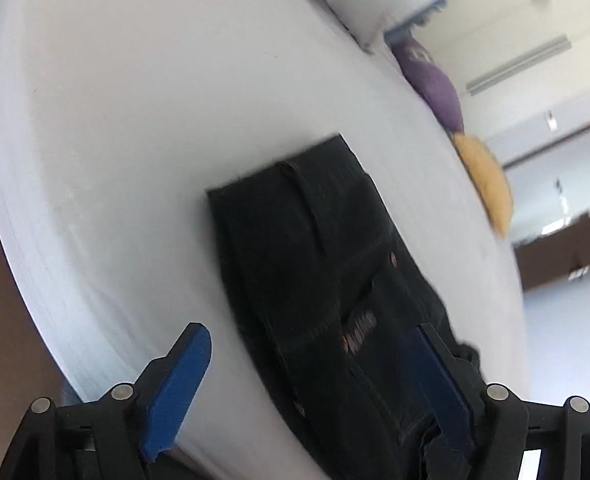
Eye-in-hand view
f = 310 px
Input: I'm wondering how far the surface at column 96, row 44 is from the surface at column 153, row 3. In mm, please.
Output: 103 mm.
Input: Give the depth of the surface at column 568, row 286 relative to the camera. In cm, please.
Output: 191.9 cm.
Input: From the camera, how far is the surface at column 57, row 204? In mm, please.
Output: 134 mm.
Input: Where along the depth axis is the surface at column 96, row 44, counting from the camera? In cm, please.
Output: 17.5 cm.
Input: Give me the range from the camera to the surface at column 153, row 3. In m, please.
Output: 0.231 m.
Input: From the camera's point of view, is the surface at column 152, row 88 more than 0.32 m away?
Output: No.
